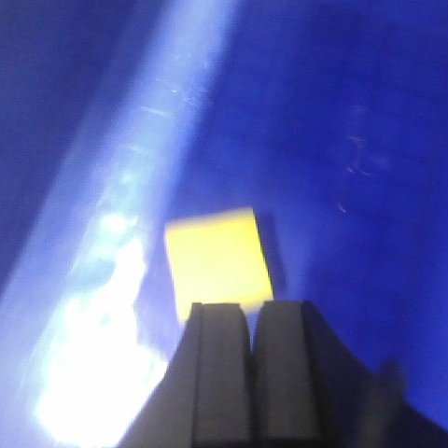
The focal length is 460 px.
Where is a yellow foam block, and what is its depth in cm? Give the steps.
Location: (218, 266)
Edge pixels: (171, 272), (263, 256)
Apparent span = sqrt((263 - 171)^2 + (272 - 256)^2) = 93 px
Physical span: about 6.1 cm
Depth = focal length * physical span / apparent span = 460 * 6.1 / 93 = 30.2 cm
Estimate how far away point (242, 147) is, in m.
0.405
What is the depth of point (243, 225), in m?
0.316
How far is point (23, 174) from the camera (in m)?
0.345
